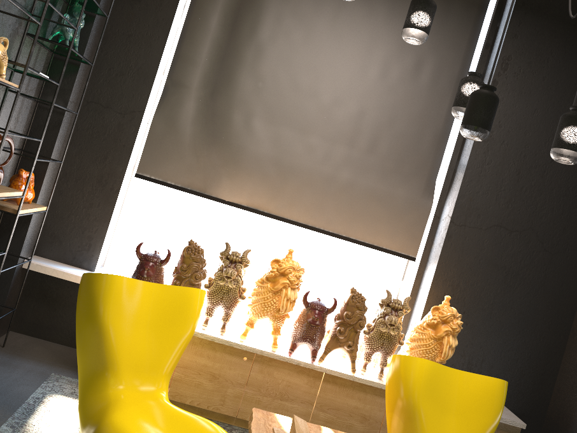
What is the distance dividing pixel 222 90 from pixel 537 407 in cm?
325

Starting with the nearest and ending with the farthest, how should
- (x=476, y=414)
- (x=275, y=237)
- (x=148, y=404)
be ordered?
(x=148, y=404), (x=476, y=414), (x=275, y=237)

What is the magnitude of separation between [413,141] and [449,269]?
98 centimetres

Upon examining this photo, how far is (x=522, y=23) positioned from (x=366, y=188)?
164 centimetres

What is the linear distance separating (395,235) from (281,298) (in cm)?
120

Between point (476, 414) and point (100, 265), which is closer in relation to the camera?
point (476, 414)

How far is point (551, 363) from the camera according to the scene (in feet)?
13.8

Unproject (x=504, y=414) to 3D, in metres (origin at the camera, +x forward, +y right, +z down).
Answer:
(3.84, 1.43, 1.31)

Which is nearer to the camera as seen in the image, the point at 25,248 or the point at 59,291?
the point at 25,248

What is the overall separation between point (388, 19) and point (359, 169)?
3.77 ft

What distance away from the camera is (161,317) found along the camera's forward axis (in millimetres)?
2893

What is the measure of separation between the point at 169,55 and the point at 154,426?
9.24ft

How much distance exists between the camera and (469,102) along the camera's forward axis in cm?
236

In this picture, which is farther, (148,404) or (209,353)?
(209,353)

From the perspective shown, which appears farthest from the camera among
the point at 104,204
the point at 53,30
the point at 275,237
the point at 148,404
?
the point at 275,237

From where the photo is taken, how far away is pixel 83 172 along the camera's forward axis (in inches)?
159

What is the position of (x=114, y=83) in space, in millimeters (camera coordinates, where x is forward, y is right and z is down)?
(4005, -1253, -963)

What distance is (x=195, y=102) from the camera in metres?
4.07

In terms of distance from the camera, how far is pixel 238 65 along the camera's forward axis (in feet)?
13.3

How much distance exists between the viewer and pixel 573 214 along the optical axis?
163 inches

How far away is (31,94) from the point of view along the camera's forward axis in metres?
3.53

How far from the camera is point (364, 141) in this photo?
13.8ft

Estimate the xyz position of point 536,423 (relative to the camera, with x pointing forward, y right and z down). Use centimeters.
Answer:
(422, 181, 150)
